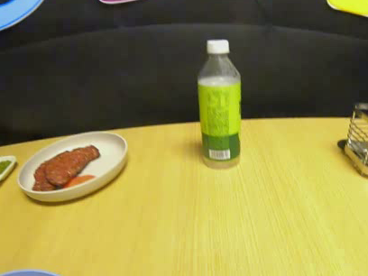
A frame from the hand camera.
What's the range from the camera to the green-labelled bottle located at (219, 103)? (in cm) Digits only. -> 41.2
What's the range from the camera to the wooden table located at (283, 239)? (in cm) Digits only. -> 29.4
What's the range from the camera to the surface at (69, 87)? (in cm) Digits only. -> 67.8
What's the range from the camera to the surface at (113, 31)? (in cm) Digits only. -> 62.5
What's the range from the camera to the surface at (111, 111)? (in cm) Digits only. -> 70.7
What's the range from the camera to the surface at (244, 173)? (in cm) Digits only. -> 44.1
